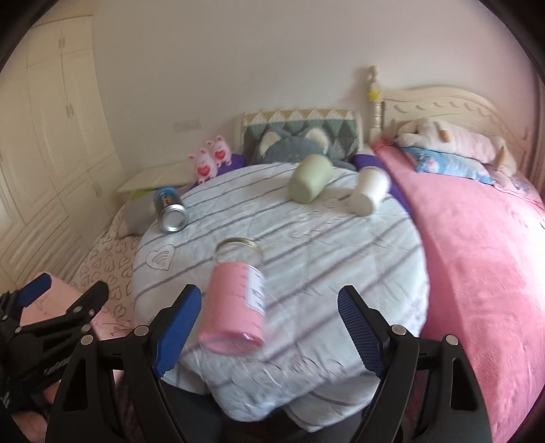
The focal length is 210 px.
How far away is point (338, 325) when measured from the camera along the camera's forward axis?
0.22 m

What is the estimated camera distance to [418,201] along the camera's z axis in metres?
0.65

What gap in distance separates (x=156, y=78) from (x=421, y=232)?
1.92 meters

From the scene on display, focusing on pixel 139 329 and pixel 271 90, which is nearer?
pixel 139 329

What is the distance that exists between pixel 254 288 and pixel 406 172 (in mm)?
977

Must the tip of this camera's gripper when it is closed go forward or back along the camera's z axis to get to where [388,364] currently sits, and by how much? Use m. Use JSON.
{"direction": "back", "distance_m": 0.073}

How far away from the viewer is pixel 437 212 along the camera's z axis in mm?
585

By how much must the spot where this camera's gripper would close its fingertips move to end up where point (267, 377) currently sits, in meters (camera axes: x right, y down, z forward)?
(-0.002, 0.125, 0.067)

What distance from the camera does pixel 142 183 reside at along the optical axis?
142.9cm

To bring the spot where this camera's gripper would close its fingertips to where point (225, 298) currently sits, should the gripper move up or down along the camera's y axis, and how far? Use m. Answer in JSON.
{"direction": "down", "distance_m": 0.029}

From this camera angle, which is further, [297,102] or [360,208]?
[297,102]

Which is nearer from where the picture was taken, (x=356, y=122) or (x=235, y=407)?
(x=235, y=407)

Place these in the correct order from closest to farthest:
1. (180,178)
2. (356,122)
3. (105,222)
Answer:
(356,122), (180,178), (105,222)

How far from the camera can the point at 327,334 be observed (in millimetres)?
215

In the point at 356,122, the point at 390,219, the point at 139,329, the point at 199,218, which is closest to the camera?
the point at 139,329

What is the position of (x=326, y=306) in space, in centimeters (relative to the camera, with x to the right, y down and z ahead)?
(7.2, 9.0, 24.3)

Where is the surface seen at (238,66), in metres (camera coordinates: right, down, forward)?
(-0.195, -1.091, 1.044)

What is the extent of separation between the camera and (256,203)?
1.478 feet

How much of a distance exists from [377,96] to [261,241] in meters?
1.19

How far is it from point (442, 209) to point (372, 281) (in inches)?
24.75

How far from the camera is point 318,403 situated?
0.24m

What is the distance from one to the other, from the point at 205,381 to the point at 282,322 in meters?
0.13

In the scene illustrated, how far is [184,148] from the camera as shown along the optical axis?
153.0 centimetres

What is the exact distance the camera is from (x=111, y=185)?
5.383 feet

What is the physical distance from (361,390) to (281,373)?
13.4 cm

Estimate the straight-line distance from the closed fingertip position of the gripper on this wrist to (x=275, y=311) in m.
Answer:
0.14

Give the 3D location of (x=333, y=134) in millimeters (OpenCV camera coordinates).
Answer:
(360, -552, 1045)
